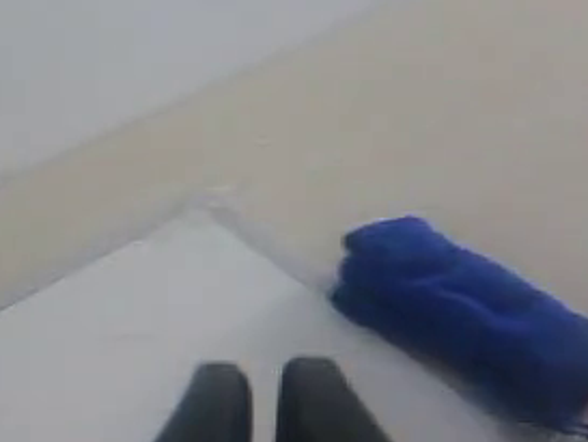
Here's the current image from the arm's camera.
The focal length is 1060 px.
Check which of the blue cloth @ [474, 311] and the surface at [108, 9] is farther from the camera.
the surface at [108, 9]

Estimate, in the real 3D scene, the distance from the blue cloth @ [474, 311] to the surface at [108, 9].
316 millimeters

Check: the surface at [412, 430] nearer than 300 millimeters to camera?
no

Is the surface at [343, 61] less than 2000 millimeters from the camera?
yes

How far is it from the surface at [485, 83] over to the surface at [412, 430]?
344 millimeters

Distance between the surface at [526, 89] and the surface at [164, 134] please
270 millimeters

